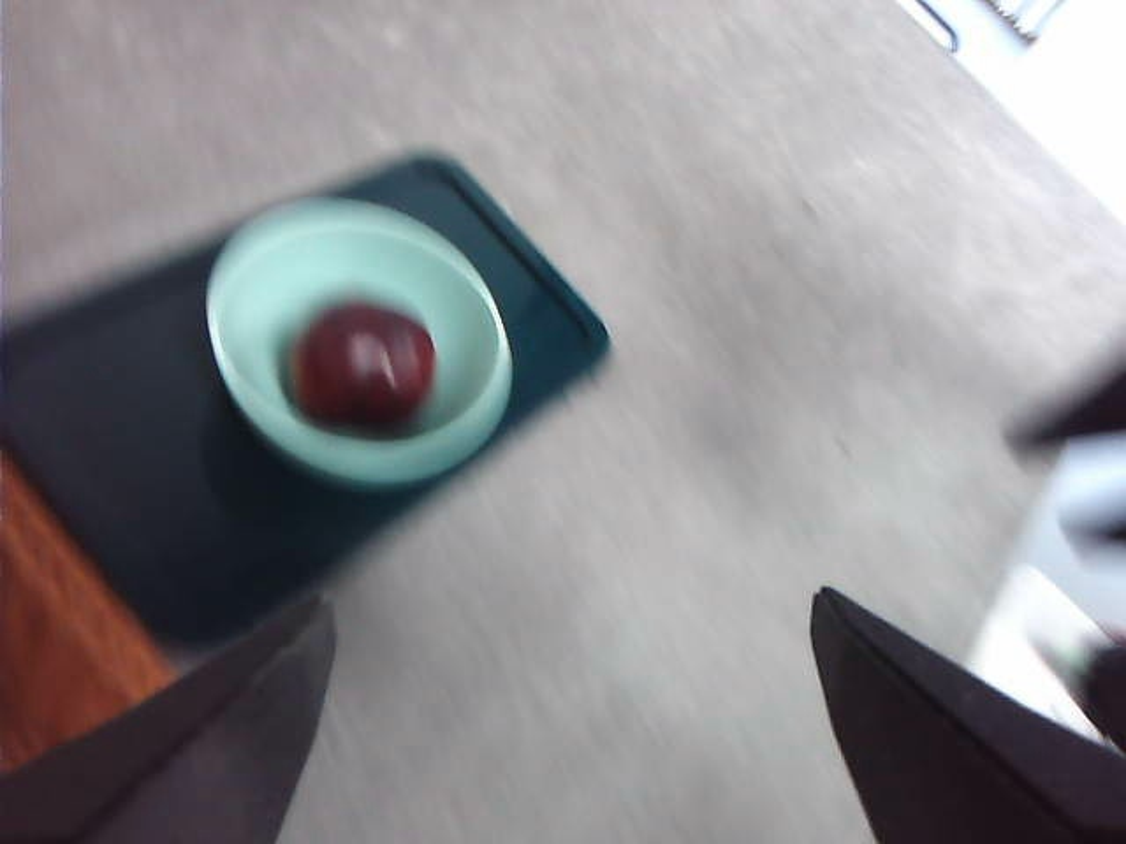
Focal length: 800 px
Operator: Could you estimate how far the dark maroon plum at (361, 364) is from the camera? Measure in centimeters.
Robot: 35 cm
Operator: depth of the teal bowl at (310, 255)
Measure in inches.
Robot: 14 in
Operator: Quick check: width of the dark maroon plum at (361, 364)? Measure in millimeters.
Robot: 61 mm
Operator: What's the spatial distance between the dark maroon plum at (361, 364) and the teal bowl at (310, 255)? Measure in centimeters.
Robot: 6 cm
